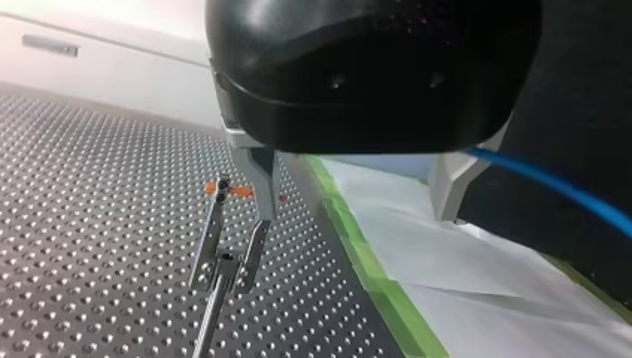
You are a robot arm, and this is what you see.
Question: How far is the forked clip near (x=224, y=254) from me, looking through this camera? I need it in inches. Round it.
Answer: 9 in

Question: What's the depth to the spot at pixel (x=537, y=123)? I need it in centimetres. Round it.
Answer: 79 cm

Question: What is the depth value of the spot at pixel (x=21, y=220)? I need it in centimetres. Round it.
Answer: 41 cm

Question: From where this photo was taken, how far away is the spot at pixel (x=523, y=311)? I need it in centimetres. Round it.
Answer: 56 cm

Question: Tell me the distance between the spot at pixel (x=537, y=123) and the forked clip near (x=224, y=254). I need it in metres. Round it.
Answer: 0.72 m

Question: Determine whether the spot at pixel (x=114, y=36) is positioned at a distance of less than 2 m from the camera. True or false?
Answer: true

